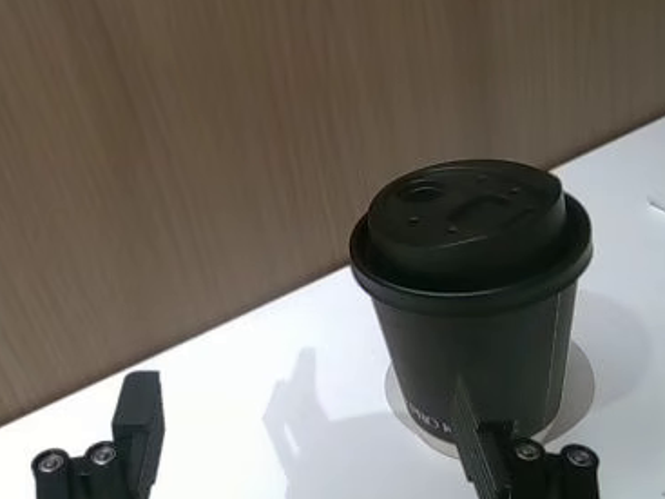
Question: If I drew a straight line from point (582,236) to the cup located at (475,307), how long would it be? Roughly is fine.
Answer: 5 centimetres

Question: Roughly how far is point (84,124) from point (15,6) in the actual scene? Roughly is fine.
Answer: 6 centimetres

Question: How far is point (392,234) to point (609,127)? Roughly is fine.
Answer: 35 centimetres

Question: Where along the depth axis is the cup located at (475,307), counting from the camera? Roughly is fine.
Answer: 23 centimetres

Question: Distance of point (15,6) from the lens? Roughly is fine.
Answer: 30 centimetres

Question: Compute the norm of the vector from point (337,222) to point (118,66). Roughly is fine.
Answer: 16 centimetres

